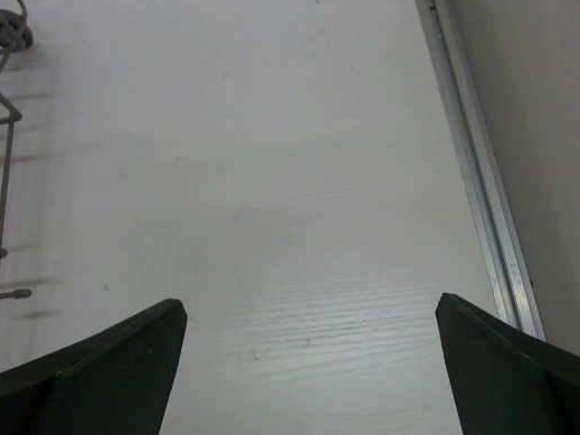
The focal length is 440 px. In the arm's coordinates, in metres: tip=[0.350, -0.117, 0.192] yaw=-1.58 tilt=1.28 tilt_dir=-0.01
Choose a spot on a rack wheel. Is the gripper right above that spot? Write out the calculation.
Rack wheel: pixel (0, 36)
Spot straight below the gripper: (320, 372)
Gap right in the picture ≈ -0.275 m
Gap up in the picture ≈ 0.278 m
Picture right, in the arm's axes = (cos(yaw), sin(yaw)) = (cos(-1.58), sin(-1.58)) = (-0.009, -1.000)
Picture up, in the arm's axes = (-sin(yaw), cos(yaw)) = (1.000, -0.009)
Move = gap right × picture right + gap up × picture up = -0.275 × (-0.009, -1.000) + 0.278 × (1.000, -0.009) = (0.280, 0.272) m
Goal = tip + move = (0.350, -0.117) + (0.280, 0.272) = (0.630, 0.155) m
Distance to move = √(0.280² + 0.272²) = 0.390 m
Lined up (within 0.02 m)? 0.390 ≥ 0.02, so no
